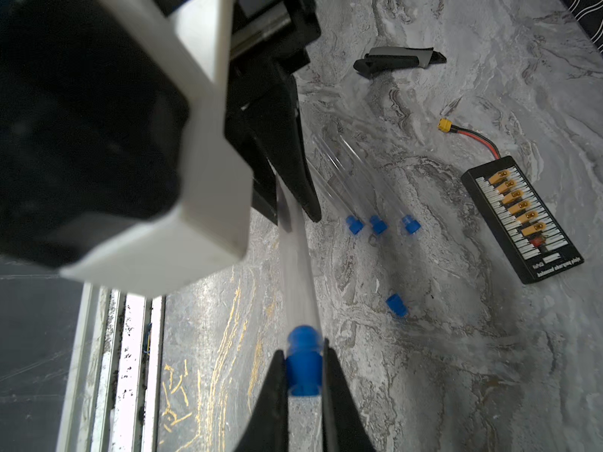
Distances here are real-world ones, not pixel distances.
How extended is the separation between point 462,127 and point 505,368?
0.300 m

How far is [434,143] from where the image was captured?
35.8 cm

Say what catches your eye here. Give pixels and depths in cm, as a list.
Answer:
- loose stopper (396, 305): 27.2 cm
- blue stopper (304, 372): 8.3 cm
- black board (520, 218): 29.8 cm

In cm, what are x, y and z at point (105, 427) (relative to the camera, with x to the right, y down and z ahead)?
(-18.6, 17.9, 25.2)

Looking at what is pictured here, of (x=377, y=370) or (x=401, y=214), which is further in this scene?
(x=401, y=214)

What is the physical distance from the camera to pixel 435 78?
1.318 feet

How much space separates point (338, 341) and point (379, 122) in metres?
0.290

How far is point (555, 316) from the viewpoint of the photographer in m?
0.278

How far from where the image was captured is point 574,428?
0.243m

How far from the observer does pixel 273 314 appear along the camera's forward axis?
0.283m

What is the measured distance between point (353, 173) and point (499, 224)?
0.188 meters

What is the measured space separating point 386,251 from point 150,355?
11.05 inches

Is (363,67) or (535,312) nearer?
(535,312)

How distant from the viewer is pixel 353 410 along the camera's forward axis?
0.219 feet

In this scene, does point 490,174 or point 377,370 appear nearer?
point 377,370

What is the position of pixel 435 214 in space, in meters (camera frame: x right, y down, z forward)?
(0.175, -0.015, 0.322)

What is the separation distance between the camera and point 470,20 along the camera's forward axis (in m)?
0.450

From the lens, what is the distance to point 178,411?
256 millimetres
